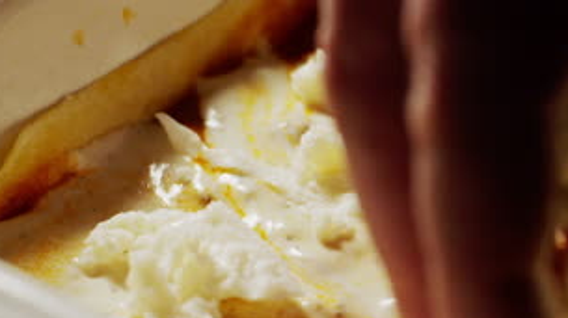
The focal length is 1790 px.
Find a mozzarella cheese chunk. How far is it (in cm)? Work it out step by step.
Pixel: (185, 266)
Edge pixels: (81, 255), (298, 285)
Span in pixels = √((298 - 81)² + (285 - 255)²) = 219 px
True span ≈ 2.9 cm
Distance = focal length · true span / span in pixels = 1790 · 2.9 / 219 = 23.7 cm
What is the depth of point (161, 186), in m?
0.265
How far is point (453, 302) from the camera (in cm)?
18.3
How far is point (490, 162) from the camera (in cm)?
17.8
